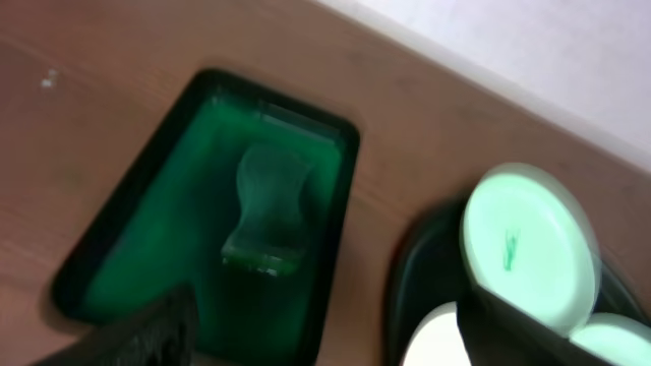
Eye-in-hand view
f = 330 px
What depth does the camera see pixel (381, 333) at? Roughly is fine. Around 30cm.
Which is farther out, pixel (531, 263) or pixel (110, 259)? Pixel (531, 263).
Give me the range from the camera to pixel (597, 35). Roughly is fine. Around 47cm.
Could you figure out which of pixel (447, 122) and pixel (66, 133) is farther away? Pixel (447, 122).
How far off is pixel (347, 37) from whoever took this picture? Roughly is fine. Around 53cm.
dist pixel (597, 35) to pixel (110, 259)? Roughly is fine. Around 66cm.
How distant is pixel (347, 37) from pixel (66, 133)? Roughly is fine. Around 40cm.
